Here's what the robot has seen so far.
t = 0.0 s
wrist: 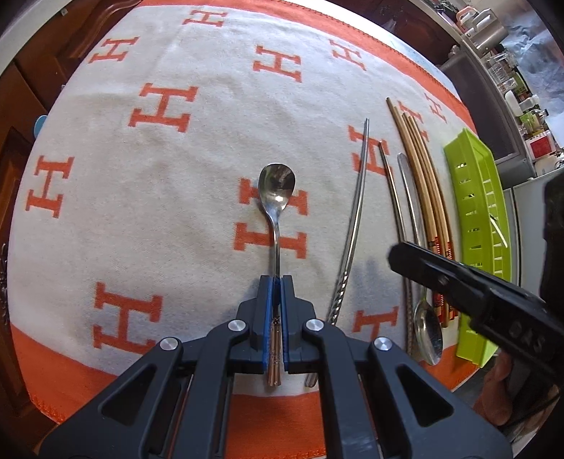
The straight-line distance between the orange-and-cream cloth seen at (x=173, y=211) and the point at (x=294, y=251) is 7.8 centimeters.
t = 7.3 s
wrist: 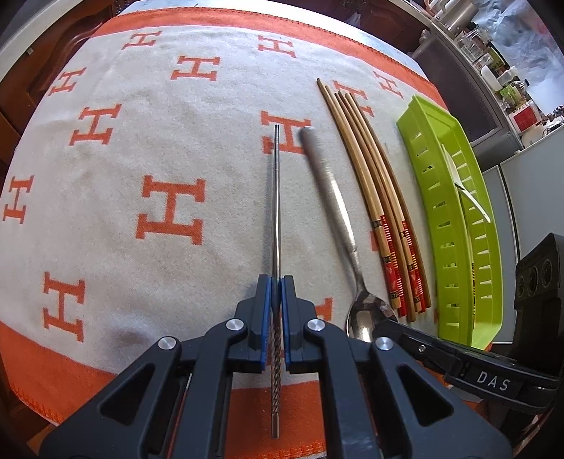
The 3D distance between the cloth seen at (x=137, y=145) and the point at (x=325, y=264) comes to 16.5 centimeters.
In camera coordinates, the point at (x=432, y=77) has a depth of 59.9 centimeters.
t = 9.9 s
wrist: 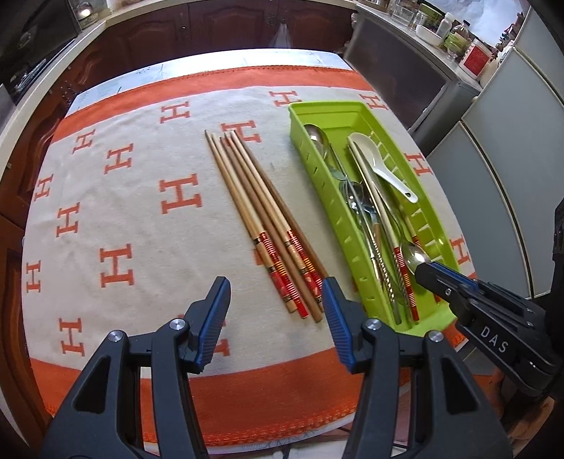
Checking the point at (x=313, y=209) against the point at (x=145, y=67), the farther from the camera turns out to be the point at (x=145, y=67).
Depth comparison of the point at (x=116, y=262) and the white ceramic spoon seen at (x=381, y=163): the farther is the white ceramic spoon seen at (x=381, y=163).
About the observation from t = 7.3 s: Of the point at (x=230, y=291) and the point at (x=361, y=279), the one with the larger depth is the point at (x=361, y=279).
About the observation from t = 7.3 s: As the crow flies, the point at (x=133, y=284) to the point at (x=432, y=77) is 109.7 centimeters.
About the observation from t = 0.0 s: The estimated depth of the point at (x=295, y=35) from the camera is 18.0 centimeters.
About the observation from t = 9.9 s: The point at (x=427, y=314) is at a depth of 20.7 centimeters.
